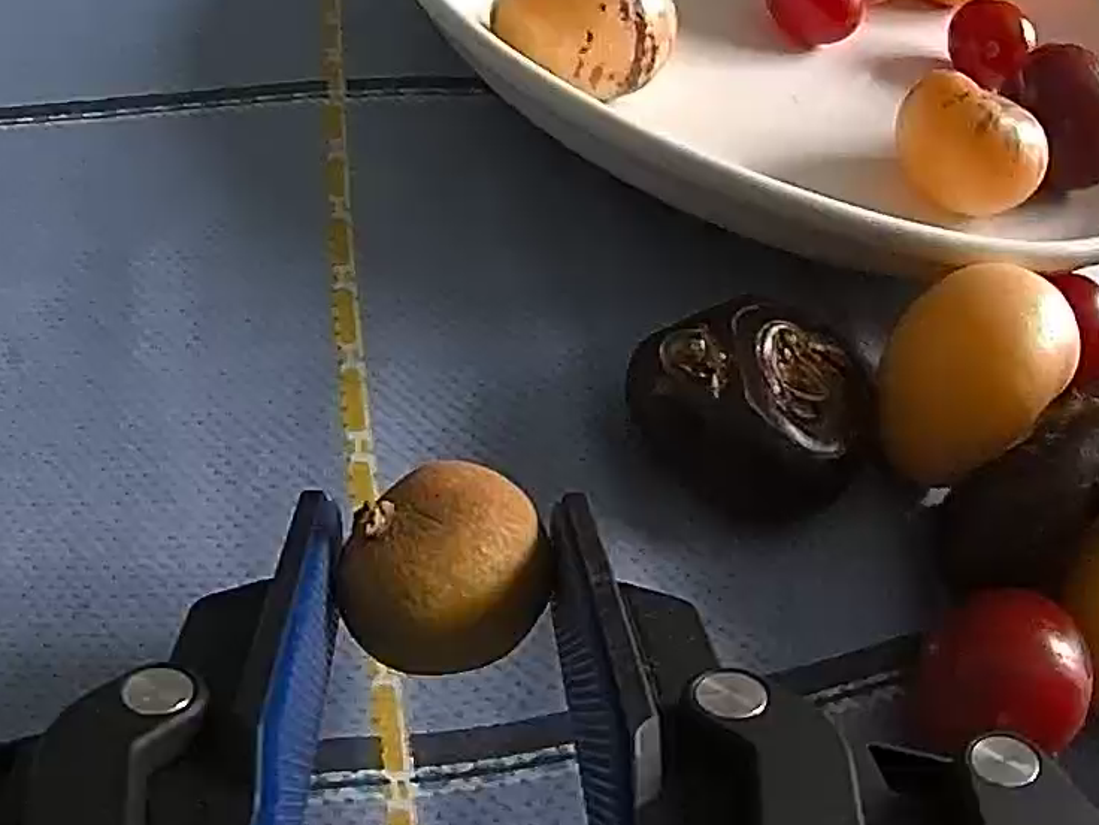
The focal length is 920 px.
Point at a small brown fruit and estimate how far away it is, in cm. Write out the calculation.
Location: (445, 567)
Opposite edges: (358, 642), (531, 504)
Apparent span = √((531 − 358)² + (642 − 504)²) = 221 px
Physical span ≈ 2.8 cm
Depth = focal length × physical span / apparent span = 920 × 2.8 / 221 = 11.7 cm
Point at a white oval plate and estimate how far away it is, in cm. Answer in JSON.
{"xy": [753, 136], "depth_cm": 22.4}
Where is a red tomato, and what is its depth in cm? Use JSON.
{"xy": [1010, 655], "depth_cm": 11.5}
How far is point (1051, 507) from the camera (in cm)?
12.6
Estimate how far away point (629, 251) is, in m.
0.203
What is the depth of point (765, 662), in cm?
14.0
